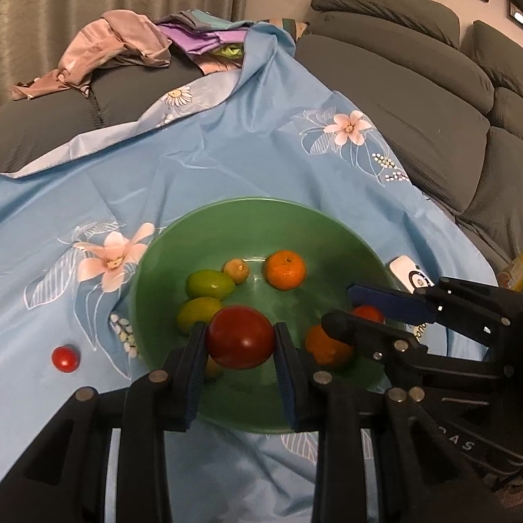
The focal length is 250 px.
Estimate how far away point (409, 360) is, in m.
0.08
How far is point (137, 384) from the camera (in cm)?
7.0
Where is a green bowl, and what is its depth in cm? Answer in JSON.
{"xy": [248, 229], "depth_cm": 25.7}
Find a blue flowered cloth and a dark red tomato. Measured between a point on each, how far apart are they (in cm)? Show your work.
Blue flowered cloth: at (202, 138), depth ≈ 43.4 cm
Dark red tomato: at (239, 334), depth ≈ 10.3 cm
Gap in the image plane ≈ 28.6 cm
Depth gap = 43.4 - 10.3 = 33.1 cm
Total distance = √(gap in the image plane² + depth gap²) = √(28.6² + 33.1²) = 43.7 cm
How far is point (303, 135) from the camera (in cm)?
51.5
